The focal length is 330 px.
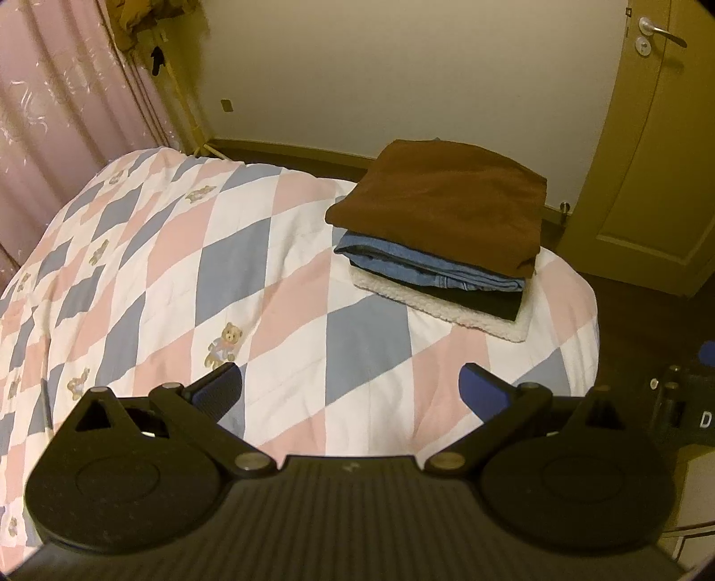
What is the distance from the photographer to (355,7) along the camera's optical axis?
3.339 ft

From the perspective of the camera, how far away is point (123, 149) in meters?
1.442

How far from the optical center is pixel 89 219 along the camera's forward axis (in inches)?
30.40

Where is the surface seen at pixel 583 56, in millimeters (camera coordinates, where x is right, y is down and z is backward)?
(840, -849, -759)

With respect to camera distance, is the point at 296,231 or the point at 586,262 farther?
the point at 586,262

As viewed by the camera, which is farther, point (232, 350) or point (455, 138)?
point (455, 138)

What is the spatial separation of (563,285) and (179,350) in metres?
0.654

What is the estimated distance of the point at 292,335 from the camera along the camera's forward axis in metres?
0.499

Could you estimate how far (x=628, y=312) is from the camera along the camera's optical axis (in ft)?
3.370

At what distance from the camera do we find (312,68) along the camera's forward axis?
1363 mm

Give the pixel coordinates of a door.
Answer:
[661, 146]

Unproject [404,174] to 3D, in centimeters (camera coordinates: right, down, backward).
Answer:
(7.5, -16.7, -45.8)

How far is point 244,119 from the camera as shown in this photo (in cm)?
183.7

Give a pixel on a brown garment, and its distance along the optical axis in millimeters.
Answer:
[442, 206], 402 millimeters

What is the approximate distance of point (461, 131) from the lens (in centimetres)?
131.9

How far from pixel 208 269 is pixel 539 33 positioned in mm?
1309

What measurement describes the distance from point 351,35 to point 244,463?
1.579 m

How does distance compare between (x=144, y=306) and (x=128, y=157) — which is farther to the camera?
(x=128, y=157)
